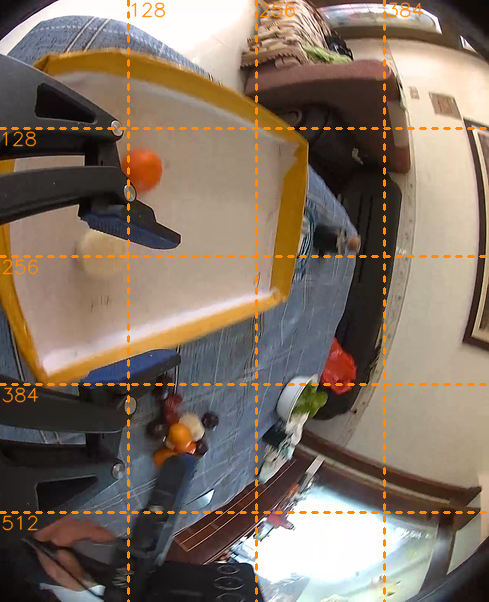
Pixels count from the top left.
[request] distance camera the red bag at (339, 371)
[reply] Approx. 1.114 m
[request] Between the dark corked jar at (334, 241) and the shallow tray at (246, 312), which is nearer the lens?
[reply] The shallow tray
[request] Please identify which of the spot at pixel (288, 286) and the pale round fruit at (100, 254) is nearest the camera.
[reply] The pale round fruit at (100, 254)
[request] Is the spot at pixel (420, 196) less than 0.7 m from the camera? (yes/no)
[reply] No
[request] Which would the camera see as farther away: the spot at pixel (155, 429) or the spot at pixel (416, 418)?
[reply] The spot at pixel (416, 418)
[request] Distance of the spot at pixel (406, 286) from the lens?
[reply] Approx. 1.361 m
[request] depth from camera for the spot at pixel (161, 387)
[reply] Approx. 0.229 m
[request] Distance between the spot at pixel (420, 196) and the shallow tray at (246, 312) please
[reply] Approx. 1.866 m
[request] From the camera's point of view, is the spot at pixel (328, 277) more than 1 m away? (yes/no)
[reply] No
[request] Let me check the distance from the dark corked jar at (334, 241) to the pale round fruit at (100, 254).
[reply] Approx. 0.414 m
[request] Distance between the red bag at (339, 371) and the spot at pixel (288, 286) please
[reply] Approx. 1.010 m
